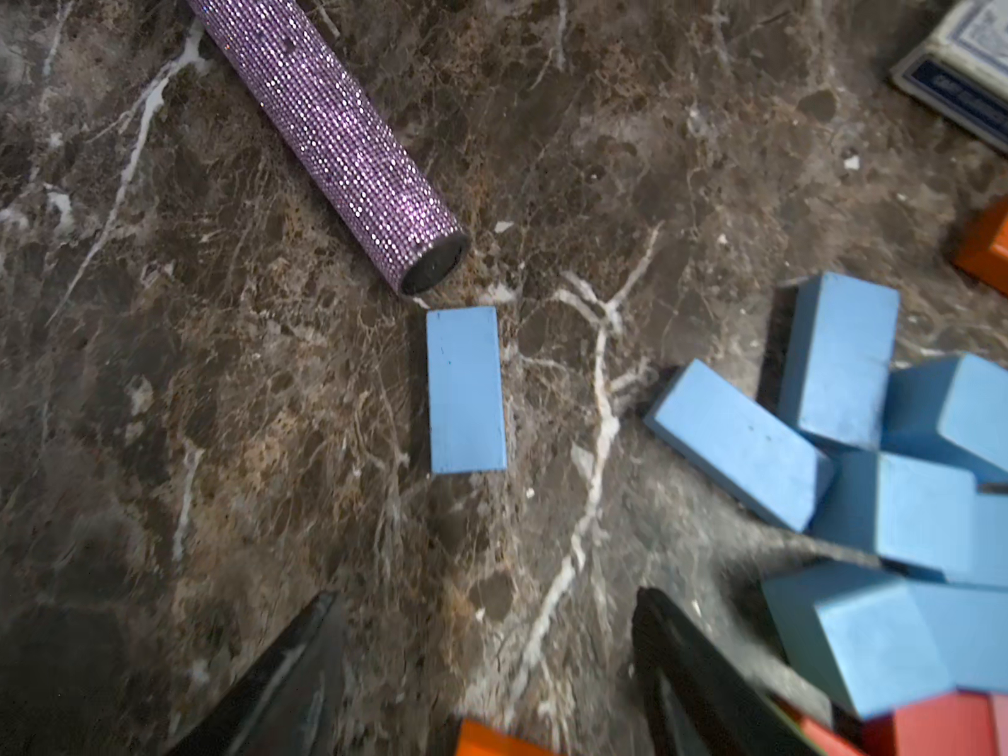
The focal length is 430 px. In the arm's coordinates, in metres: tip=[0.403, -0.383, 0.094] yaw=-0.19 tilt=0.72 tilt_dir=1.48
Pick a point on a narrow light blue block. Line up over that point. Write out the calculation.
Narrow light blue block: at (461, 332)
Spot straight below the gripper: (499, 553)
Offset right in the picture ~ -0.013 m
Offset up in the picture ~ 0.080 m
Picture right, in the arm's axes = (cos(yaw), sin(yaw)) = (cos(-0.19), sin(-0.19)) = (0.982, -0.189)
Picture up, in the arm's axes = (-sin(yaw), cos(yaw)) = (0.189, 0.982)
Move = offset right * picture right + offset up * picture up = -0.013 * (0.982, -0.189) + 0.080 * (0.189, 0.982) = (0.002, 0.081) m
New position = tip + move = (0.403, -0.383) + (0.002, 0.081) = (0.405, -0.302) m
Distance to move = sqrt(0.002**2 + 0.081**2) = 0.081 m
Lined up before moving (within 0.02 m)? 0.081 >= 0.02, so no
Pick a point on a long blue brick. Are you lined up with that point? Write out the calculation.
Long blue brick: at (897, 508)
Spot straight below the gripper: (499, 553)
Offset right in the picture ~ 0.127 m
Offset up in the picture ~ 0.016 m
Picture right, in the arm's axes = (cos(yaw), sin(yaw)) = (cos(-0.19), sin(-0.19)) = (0.982, -0.189)
Picture up, in the arm's axes = (-sin(yaw), cos(yaw)) = (0.189, 0.982)
Move = offset right * picture right + offset up * picture up = 0.127 * (0.982, -0.189) + 0.016 * (0.189, 0.982) = (0.128, -0.008) m
New position = tip + move = (0.403, -0.383) + (0.128, -0.008) = (0.531, -0.391) m
Distance to move = sqrt(0.128**2 + (-0.008)**2) = 0.128 m
Lined up (within 0.02 m)? 0.128 >= 0.02, so no
